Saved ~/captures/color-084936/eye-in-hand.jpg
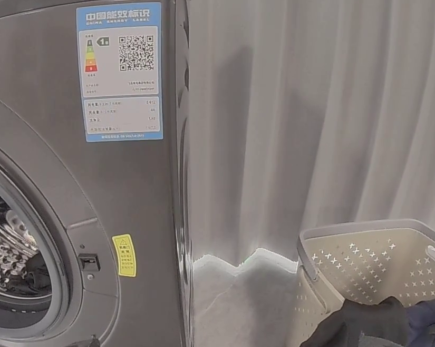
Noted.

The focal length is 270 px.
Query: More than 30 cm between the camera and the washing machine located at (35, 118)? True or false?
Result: false
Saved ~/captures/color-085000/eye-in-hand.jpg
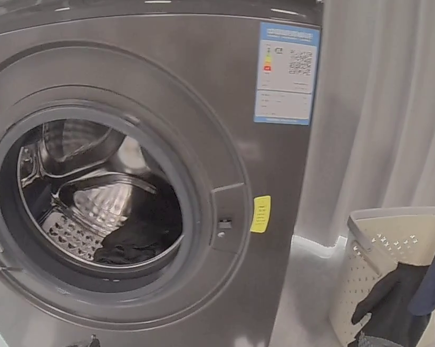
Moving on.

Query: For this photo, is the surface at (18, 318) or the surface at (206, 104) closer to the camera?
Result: the surface at (206, 104)
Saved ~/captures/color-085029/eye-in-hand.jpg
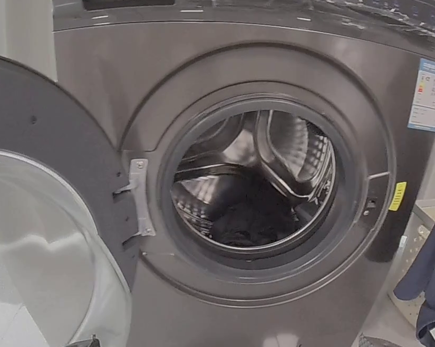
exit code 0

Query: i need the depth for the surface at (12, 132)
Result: 21.4 cm
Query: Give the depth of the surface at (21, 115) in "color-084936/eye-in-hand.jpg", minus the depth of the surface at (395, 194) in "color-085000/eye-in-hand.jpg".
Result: -75.9 cm
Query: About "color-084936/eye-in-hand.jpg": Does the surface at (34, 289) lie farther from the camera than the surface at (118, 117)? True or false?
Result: true
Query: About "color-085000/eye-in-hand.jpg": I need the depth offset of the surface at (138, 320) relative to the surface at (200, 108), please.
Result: 12.2 cm
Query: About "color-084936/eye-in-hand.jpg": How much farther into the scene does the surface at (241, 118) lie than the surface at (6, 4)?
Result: 59.2 cm
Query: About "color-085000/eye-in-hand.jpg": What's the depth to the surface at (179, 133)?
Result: 32.2 cm
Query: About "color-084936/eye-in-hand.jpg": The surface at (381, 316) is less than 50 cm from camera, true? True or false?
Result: true
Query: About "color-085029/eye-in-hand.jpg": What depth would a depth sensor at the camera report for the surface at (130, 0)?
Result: 30.7 cm
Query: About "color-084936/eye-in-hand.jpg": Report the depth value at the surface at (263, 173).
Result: 90.5 cm
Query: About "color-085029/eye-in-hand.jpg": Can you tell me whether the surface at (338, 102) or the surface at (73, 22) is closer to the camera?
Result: the surface at (73, 22)
